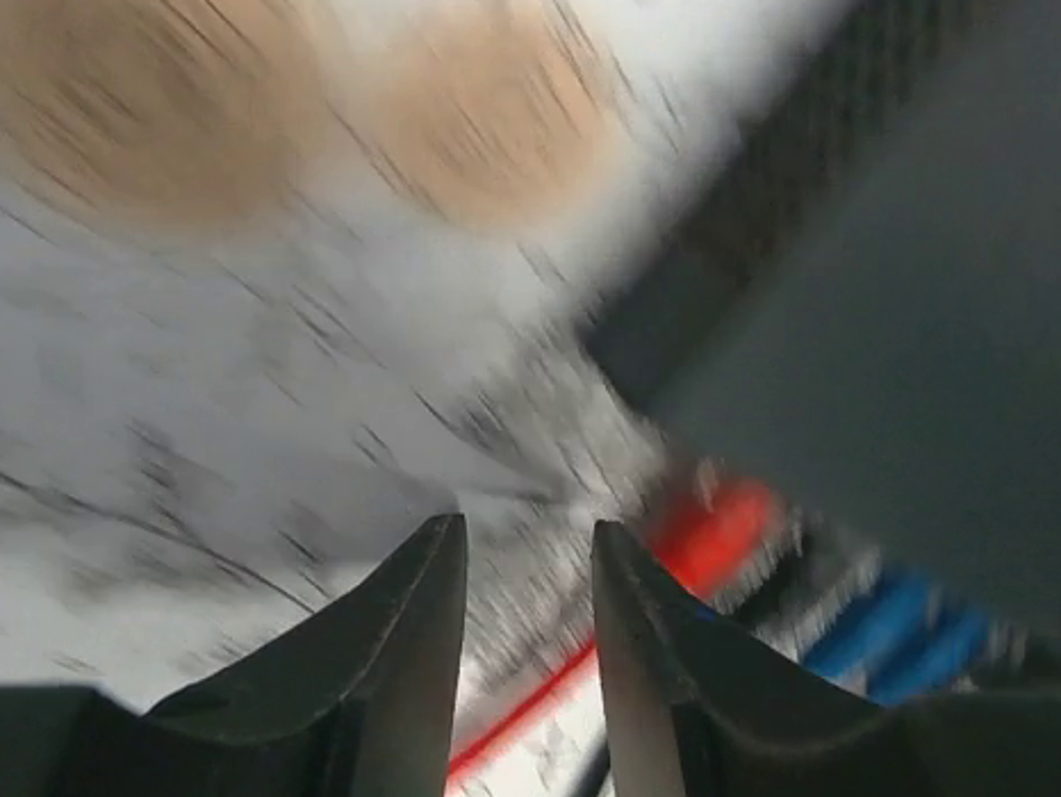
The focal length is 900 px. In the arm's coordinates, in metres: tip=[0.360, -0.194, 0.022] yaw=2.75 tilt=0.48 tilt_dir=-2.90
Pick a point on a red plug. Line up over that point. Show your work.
Red plug: pixel (722, 524)
Going straight down, the gripper lands at: (514, 520)
Error right in the image ≈ 0.040 m
Error up in the image ≈ -0.010 m
Image right, in the arm's axes = (cos(yaw), sin(yaw)) = (cos(2.75), sin(2.75)) = (-0.924, 0.382)
Image up, in the arm's axes = (-sin(yaw), cos(yaw)) = (-0.382, -0.924)
Move = error right × image right + error up × image up = 0.040 × (-0.924, 0.382) + (-0.010) × (-0.382, -0.924) = (-0.033, 0.025) m
Target = tip + move = (0.360, -0.194) + (-0.033, 0.025) = (0.327, -0.169) m
Distance to move = √((-0.033)² + 0.025²) = 0.041 m
Already lined up (within 0.02 m)? 0.041 ≥ 0.02, so no
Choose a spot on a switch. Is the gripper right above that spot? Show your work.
Switch: pixel (1007, 308)
Going straight down, the gripper lands at: (514, 520)
Error right in the image ≈ 0.073 m
Error up in the image ≈ 0.038 m
Image right, in the arm's axes = (cos(yaw), sin(yaw)) = (cos(2.75), sin(2.75)) = (-0.924, 0.382)
Image up, in the arm's axes = (-sin(yaw), cos(yaw)) = (-0.382, -0.924)
Move = error right × image right + error up × image up = 0.073 × (-0.924, 0.382) + 0.038 × (-0.382, -0.924) = (-0.082, -0.007) m
Target = tip + move = (0.360, -0.194) + (-0.082, -0.007) = (0.278, -0.201) m
Distance to move = √((-0.082)² + (-0.007)²) = 0.082 m
Lined up (within 0.02 m)? 0.082 ≥ 0.02, so no
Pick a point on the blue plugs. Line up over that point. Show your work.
Blue plugs: pixel (891, 622)
Going straight down, the gripper lands at: (514, 520)
Error right in the image ≈ 0.078 m
Error up in the image ≈ -0.040 m
Image right, in the arm's axes = (cos(yaw), sin(yaw)) = (cos(2.75), sin(2.75)) = (-0.924, 0.382)
Image up, in the arm's axes = (-sin(yaw), cos(yaw)) = (-0.382, -0.924)
Move = error right × image right + error up × image up = 0.078 × (-0.924, 0.382) + (-0.040) × (-0.382, -0.924) = (-0.057, 0.067) m
Target = tip + move = (0.360, -0.194) + (-0.057, 0.067) = (0.303, -0.127) m
Distance to move = √((-0.057)² + 0.067²) = 0.088 m
Already lined up (within 0.02 m)? 0.088 ≥ 0.02, so no
